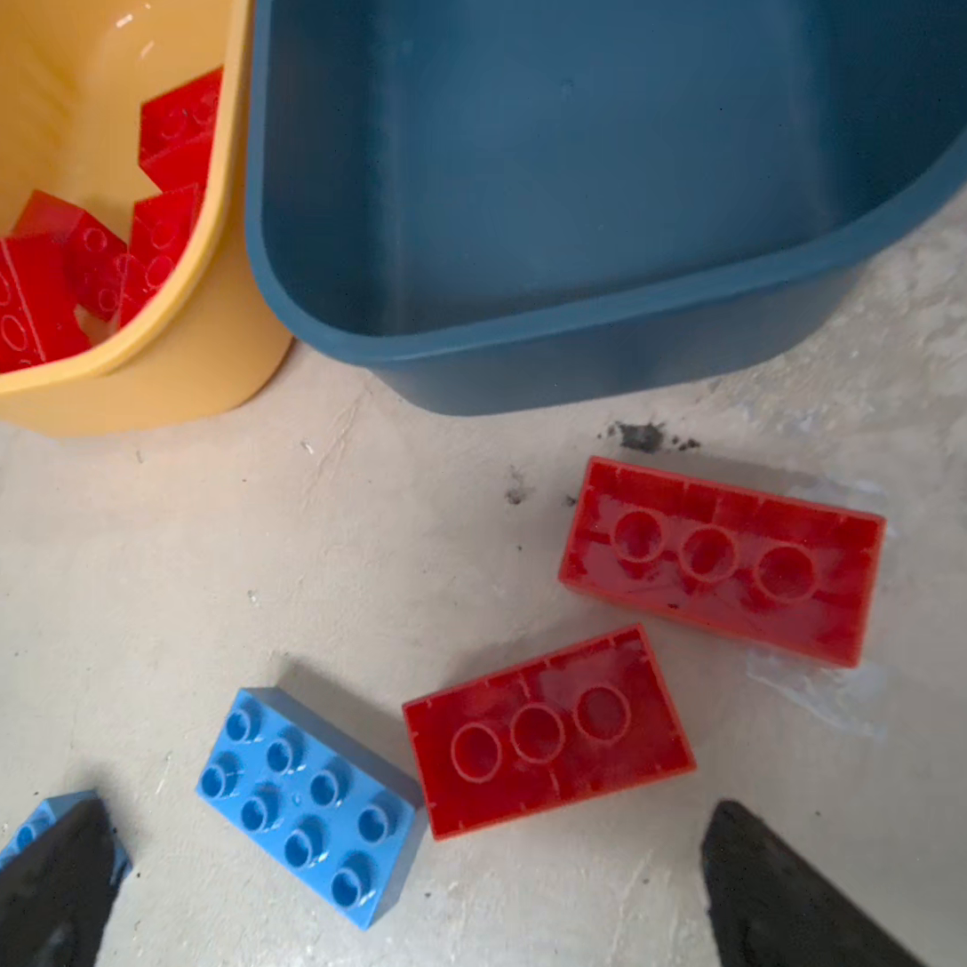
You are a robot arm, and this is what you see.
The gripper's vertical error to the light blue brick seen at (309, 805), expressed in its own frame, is 2.2 in down.
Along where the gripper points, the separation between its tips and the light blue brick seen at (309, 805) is 2.1 in.
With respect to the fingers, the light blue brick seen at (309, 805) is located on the left.
